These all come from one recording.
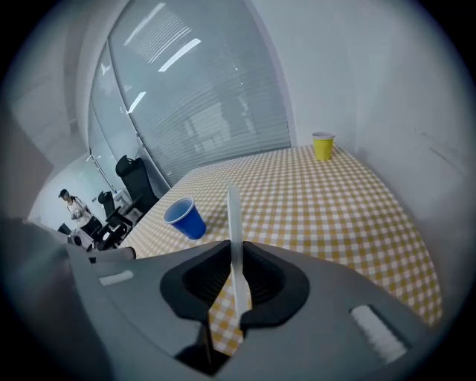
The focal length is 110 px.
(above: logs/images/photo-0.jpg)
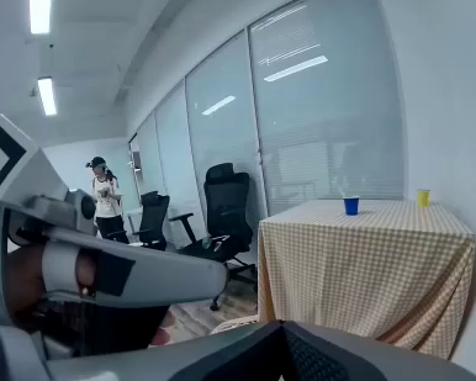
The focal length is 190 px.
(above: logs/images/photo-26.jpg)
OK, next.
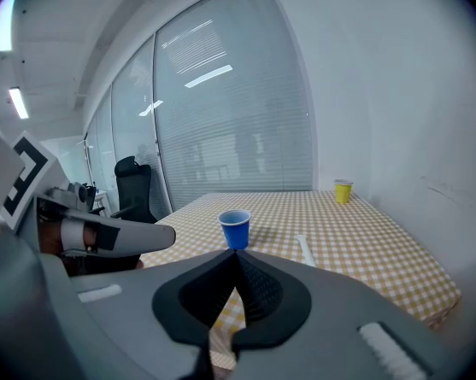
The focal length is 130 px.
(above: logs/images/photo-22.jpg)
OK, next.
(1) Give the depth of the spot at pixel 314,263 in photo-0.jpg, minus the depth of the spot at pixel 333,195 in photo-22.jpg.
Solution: -0.426 m.
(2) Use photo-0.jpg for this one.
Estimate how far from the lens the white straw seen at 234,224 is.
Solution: 0.103 m.
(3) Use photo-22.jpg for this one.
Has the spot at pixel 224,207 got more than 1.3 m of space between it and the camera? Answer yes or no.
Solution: No.
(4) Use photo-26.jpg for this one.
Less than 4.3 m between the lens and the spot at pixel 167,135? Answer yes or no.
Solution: Yes.
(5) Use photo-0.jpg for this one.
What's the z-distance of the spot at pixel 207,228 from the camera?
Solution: 0.241 m.
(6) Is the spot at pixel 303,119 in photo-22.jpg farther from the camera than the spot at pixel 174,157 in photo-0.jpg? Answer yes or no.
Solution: No.
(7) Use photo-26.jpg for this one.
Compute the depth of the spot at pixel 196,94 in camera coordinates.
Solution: 2.184 m.
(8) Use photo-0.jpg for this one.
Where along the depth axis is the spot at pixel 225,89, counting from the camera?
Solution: 0.403 m.
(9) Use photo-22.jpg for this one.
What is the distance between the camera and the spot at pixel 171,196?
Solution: 1.014 m.
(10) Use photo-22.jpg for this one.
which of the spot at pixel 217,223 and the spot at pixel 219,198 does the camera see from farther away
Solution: The spot at pixel 219,198.
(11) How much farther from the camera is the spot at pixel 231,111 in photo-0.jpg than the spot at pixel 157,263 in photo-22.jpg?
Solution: 0.219 m.
